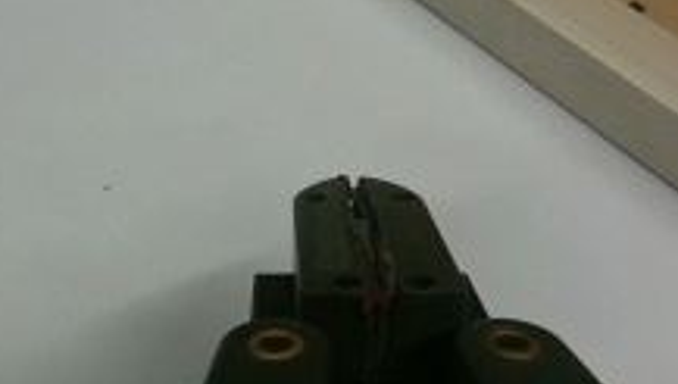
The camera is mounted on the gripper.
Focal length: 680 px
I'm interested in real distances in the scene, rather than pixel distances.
* **point <423, 163> to point <495, 266> straight line:** 3.2 centimeters
* **camera proximity point <482, 335> vs point <60, 88>:** point <482, 335>
* **foreground pick, point <423, 163> vs point <120, 357>:** point <120, 357>
* **point <495, 266> camera distance:** 15.5 centimeters
* **estimated depth of point <579, 369>:** 7.0 centimeters
* **point <79, 373> z-depth:** 13.2 centimeters
* **Euclidean point <79, 373>–point <120, 357>:** 0.8 centimeters
